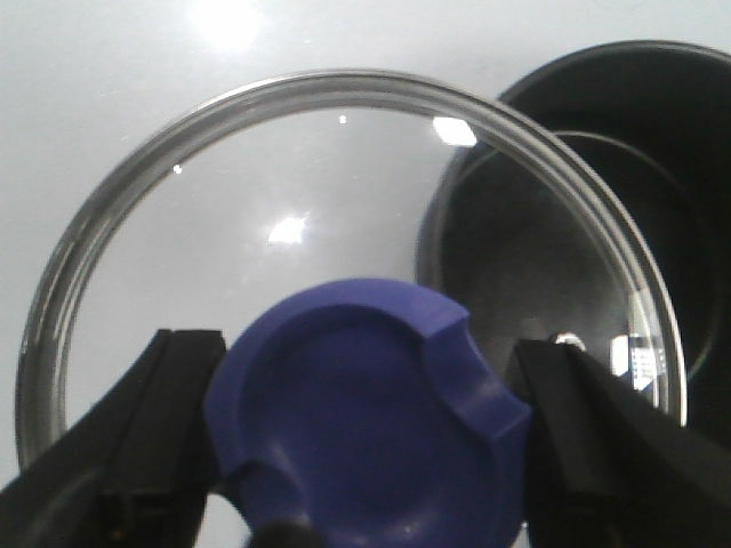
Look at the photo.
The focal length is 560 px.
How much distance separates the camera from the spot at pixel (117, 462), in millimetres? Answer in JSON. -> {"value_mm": 76}
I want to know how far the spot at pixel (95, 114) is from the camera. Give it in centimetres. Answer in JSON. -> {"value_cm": 28.7}
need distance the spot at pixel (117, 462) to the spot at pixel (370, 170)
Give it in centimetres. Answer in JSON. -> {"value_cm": 23.5}
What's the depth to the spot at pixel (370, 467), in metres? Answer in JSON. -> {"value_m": 0.091}
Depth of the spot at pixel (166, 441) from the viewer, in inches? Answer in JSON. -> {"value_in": 3.2}
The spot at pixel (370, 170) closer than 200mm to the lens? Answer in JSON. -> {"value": false}
